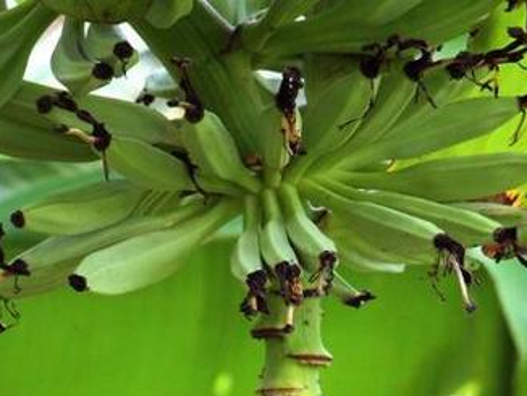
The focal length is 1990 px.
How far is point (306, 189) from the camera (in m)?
1.11
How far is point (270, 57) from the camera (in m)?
1.12
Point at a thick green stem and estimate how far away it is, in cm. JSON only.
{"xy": [291, 362], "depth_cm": 109.2}
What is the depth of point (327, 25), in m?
1.09
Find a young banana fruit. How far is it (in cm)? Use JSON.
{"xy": [429, 212], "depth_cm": 108.6}
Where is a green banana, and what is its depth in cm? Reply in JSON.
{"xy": [453, 176], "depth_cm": 110.9}
